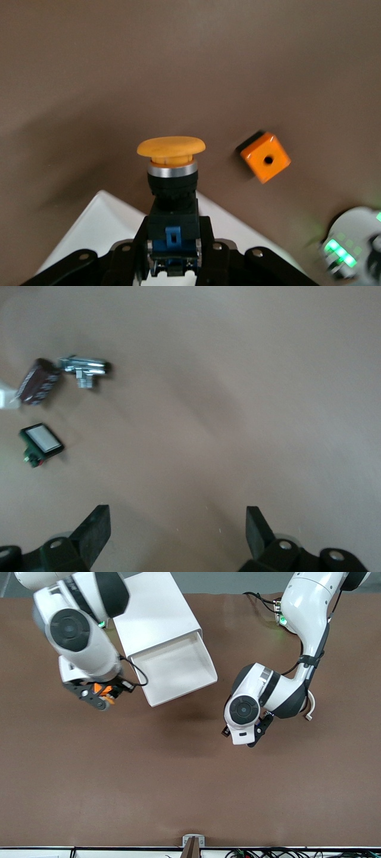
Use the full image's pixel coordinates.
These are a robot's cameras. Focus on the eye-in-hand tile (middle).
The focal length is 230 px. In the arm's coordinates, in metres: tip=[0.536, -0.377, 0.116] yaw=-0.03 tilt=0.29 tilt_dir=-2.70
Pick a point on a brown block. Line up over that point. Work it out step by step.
Brown block: at (36, 388)
Going straight down, the gripper lands at: (209, 461)
Gap right in the picture ≈ -0.219 m
Gap up in the picture ≈ 0.090 m
Picture right, in the arm's axes = (cos(yaw), sin(yaw)) = (cos(-0.03), sin(-0.03)) = (1.000, -0.030)
Picture up, in the arm's axes = (-sin(yaw), cos(yaw)) = (0.030, 1.000)
Move = gap right × picture right + gap up × picture up = -0.219 × (1.000, -0.030) + 0.090 × (0.030, 1.000) = (-0.216, 0.097) m
Target = tip + move = (0.536, -0.377) + (-0.216, 0.097) = (0.320, -0.280) m
Length of the move = √((-0.216)² + 0.097²) = 0.237 m
Lined up before moving (within 0.02 m)? 0.237 ≥ 0.02, so no
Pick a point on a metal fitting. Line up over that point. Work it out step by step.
Metal fitting: at (85, 369)
Going straight down, the gripper lands at: (209, 461)
Gap right in the picture ≈ -0.146 m
Gap up in the picture ≈ 0.112 m
Picture right, in the arm's axes = (cos(yaw), sin(yaw)) = (cos(-0.03), sin(-0.03)) = (1.000, -0.030)
Picture up, in the arm's axes = (-sin(yaw), cos(yaw)) = (0.030, 1.000)
Move = gap right × picture right + gap up × picture up = -0.146 × (1.000, -0.030) + 0.112 × (0.030, 1.000) = (-0.143, 0.116) m
Target = tip + move = (0.536, -0.377) + (-0.143, 0.116) = (0.393, -0.261) m
Length of the move = √((-0.143)² + 0.116²) = 0.184 m
Lined up before moving (within 0.02 m)? 0.184 ≥ 0.02, so no
